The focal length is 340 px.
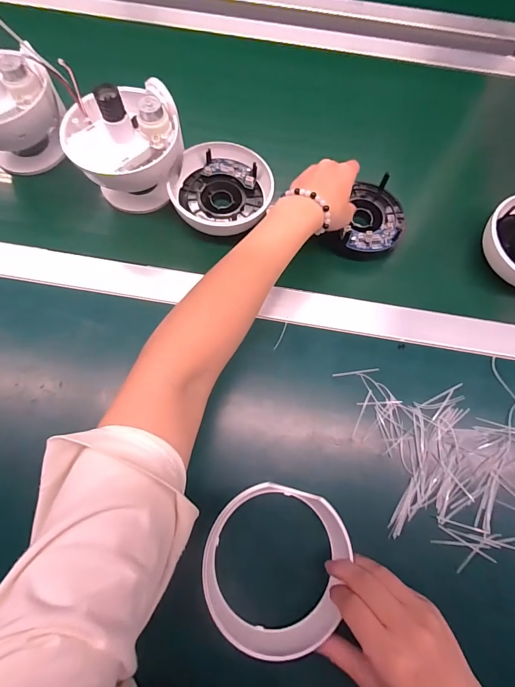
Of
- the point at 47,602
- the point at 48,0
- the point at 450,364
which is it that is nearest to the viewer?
the point at 47,602

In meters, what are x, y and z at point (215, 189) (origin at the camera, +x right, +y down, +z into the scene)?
(-0.050, -0.183, 0.410)

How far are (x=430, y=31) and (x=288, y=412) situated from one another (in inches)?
28.37

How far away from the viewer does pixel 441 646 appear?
0.713ft

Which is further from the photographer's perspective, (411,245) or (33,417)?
(411,245)

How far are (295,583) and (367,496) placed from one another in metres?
0.099

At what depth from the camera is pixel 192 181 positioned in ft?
1.361

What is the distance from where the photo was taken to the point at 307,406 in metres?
0.350

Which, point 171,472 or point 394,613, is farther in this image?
point 394,613

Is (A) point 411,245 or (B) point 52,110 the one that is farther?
(A) point 411,245

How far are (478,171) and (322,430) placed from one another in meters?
0.727

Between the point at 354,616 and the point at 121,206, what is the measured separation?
463 mm

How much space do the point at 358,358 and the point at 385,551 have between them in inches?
7.08

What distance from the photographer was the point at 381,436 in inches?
13.49

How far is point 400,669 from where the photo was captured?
0.680ft

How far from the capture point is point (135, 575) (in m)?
0.166

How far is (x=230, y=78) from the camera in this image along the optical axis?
2.548 feet

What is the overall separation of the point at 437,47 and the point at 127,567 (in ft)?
2.761

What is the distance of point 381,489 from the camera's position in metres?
0.328

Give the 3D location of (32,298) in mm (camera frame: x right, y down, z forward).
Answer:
(-241, -48, 369)

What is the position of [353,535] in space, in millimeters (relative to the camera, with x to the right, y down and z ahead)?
(87, 174, 312)

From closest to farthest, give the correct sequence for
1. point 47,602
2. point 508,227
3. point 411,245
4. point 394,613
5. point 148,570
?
point 47,602, point 148,570, point 394,613, point 508,227, point 411,245

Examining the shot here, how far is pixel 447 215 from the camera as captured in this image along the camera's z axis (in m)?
0.799
